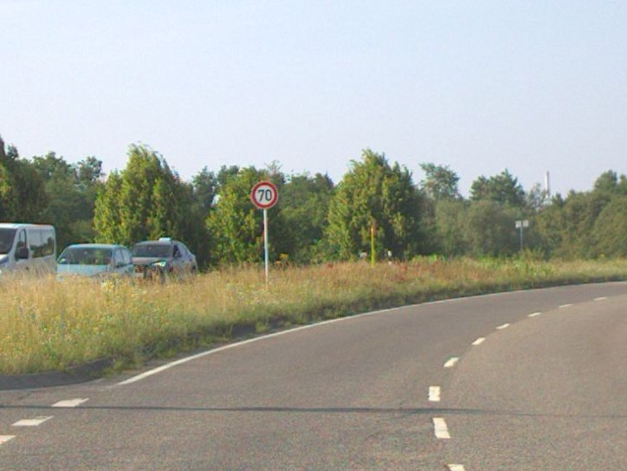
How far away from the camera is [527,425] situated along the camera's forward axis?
25.7 metres

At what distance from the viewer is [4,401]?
93.9 feet

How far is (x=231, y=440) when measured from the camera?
77.2 ft

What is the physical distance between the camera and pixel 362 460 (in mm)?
21528

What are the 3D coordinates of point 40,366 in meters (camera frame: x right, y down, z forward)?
(-2.96, 1.40, 32.37)

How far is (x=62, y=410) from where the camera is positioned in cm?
2737

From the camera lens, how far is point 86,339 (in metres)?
35.8

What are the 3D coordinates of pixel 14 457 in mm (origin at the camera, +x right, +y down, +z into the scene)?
(-2142, 1575, 21401)

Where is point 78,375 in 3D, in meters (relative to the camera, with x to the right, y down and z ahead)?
(-2.58, 1.52, 32.84)

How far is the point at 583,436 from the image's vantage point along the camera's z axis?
2445 cm

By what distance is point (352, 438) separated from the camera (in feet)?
78.8

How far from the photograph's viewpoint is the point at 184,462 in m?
20.9
